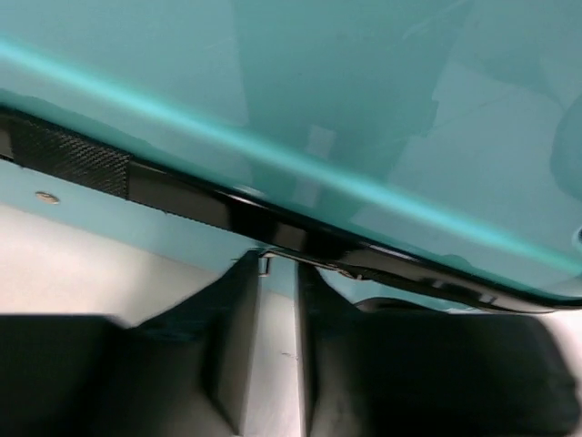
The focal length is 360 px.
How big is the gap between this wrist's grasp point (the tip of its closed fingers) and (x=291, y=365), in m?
0.10

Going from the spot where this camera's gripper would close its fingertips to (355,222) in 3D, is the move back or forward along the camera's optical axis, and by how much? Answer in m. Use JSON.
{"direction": "back", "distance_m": 0.043}

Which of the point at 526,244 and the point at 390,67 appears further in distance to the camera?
the point at 526,244

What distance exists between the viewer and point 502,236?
0.10m

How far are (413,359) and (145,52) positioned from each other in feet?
0.25

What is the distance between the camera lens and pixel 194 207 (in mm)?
110

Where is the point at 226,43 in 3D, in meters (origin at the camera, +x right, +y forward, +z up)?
(-0.012, 0.069, 0.035)

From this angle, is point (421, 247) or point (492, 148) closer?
point (492, 148)

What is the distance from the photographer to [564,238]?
0.10 metres

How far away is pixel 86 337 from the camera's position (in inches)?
1.51

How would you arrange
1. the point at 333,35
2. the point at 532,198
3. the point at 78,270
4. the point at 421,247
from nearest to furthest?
the point at 333,35 < the point at 532,198 < the point at 421,247 < the point at 78,270

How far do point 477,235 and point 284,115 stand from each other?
6.5cm

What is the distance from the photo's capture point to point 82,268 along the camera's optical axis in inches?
7.87

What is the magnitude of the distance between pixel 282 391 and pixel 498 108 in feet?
0.63

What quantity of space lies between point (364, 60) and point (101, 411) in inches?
2.70

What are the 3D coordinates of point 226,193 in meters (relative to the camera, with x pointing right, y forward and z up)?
(-0.018, 0.103, 0.008)

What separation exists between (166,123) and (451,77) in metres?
0.06

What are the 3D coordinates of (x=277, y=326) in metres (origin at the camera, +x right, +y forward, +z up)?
(-0.008, 0.223, -0.065)

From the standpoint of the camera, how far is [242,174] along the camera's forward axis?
9.7 cm

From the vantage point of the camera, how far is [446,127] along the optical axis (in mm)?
75

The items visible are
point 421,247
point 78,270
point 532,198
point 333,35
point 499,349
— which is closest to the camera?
point 499,349

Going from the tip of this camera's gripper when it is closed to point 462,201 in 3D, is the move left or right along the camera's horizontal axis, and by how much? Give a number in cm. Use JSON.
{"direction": "right", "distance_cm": 5.1}

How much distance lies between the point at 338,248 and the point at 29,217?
18.6cm

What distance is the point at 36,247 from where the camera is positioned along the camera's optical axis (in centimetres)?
19.6

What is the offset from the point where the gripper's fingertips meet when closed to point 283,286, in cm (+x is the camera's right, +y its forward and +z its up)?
(0.1, 7.0, -2.3)

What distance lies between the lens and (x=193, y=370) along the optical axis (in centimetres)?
6.7
